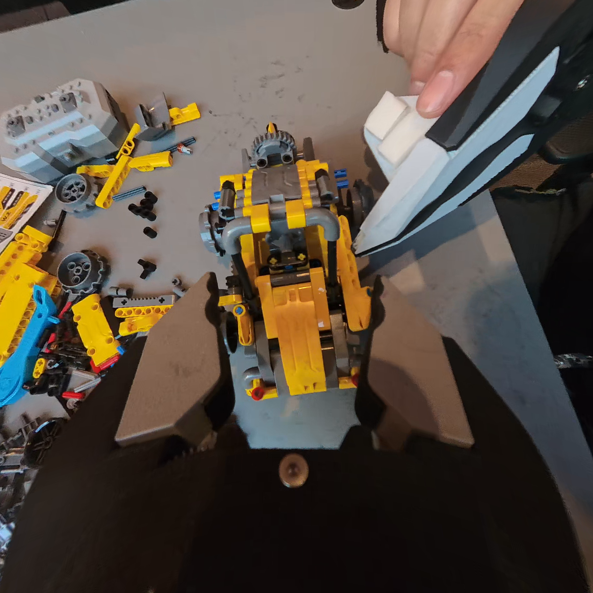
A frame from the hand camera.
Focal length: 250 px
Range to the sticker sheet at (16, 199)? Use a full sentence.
Relative to the camera, the sticker sheet at (16, 199) sits at a depth of 24.0 centimeters.
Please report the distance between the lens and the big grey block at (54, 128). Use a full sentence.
The depth of the big grey block at (54, 128) is 21.4 centimeters.
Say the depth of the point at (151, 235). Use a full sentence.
The camera depth at the point at (151, 235) is 21.8 centimeters.
